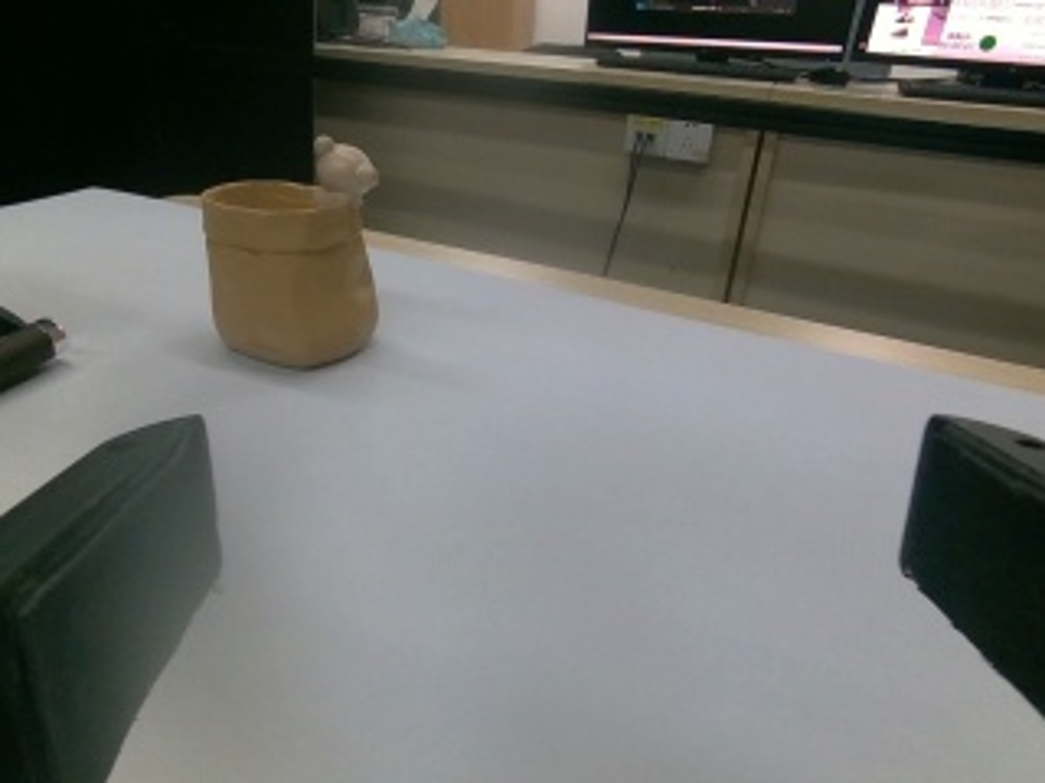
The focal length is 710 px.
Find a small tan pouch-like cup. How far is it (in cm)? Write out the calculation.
Pixel: (282, 226)
Edge pixels: (213, 281), (368, 264)
Span in the image = sqrt((368 - 213)**2 + (281 - 264)**2) = 156 px
Real span ~ 7.5 cm
Distance = focal length * real span / span in the image = 710 * 7.5 / 156 = 34.1 cm
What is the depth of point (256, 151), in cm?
136.2
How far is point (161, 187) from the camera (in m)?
1.209
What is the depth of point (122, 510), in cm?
6.6
